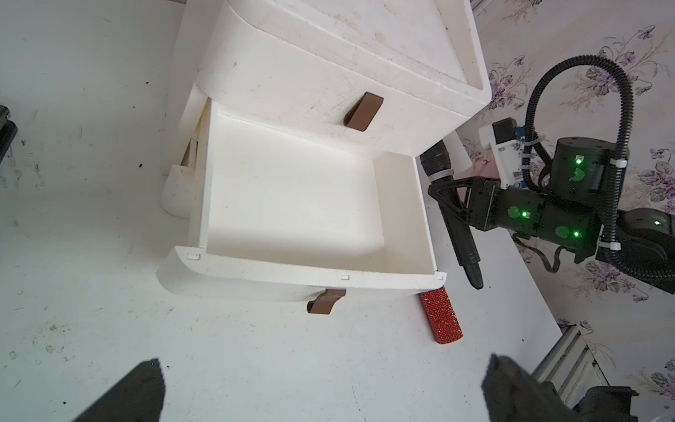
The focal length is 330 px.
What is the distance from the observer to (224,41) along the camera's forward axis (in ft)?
0.680

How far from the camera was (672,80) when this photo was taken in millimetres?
604

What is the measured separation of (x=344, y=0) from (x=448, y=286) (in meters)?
0.462

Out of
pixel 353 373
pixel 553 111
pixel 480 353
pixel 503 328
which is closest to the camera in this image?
pixel 353 373

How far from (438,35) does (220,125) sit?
233mm

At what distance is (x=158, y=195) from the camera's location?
359mm

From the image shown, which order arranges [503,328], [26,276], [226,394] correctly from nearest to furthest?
[26,276]
[226,394]
[503,328]

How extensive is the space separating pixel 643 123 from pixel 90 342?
35.78 inches

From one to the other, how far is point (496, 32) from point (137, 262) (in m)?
0.870

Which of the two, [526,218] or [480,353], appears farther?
[480,353]

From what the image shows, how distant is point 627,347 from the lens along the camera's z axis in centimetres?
73.1

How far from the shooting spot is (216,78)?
0.232 meters

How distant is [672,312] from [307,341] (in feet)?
2.380

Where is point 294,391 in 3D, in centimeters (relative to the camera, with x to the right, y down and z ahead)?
(-4.8, 18.0, 36.9)

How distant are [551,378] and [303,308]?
1.725ft

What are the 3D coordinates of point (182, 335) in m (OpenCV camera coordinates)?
(-0.151, 0.112, 0.326)

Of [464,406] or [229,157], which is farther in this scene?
[464,406]

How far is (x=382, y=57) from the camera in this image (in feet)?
0.760

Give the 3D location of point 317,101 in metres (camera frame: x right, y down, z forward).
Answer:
(-0.017, -0.082, 0.261)

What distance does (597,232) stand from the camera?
0.399 meters

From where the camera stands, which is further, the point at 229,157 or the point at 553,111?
the point at 553,111

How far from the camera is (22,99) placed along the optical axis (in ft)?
1.039

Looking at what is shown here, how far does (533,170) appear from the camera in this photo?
456mm
